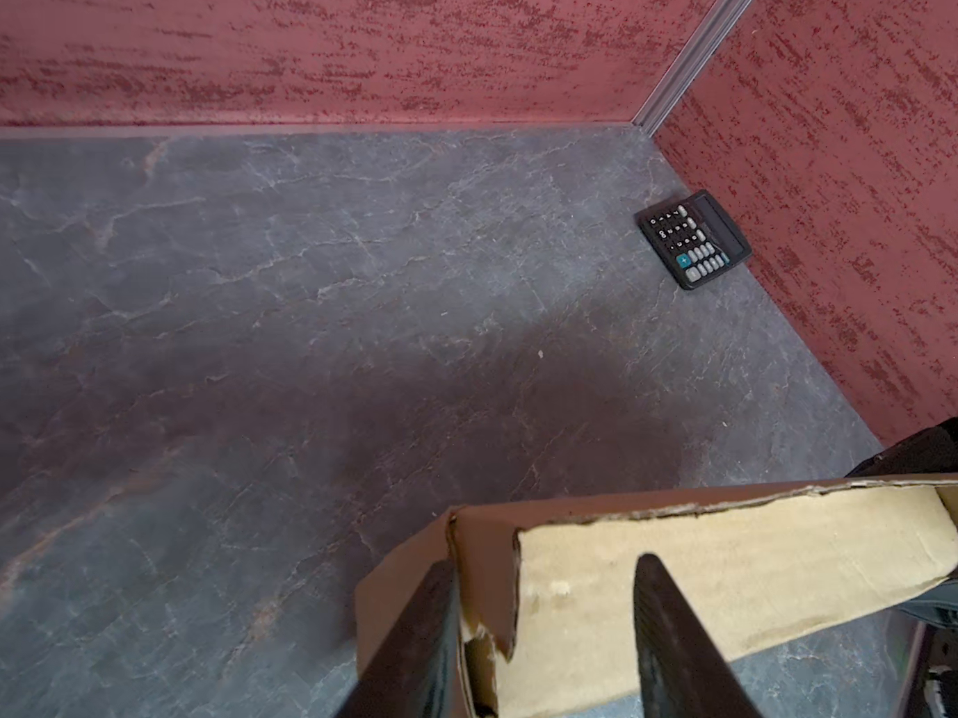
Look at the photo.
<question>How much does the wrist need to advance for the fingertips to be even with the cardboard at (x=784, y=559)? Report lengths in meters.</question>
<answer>0.07 meters</answer>
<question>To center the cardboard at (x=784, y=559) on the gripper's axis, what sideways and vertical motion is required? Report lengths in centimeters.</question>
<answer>right by 10 centimeters / down by 9 centimeters</answer>
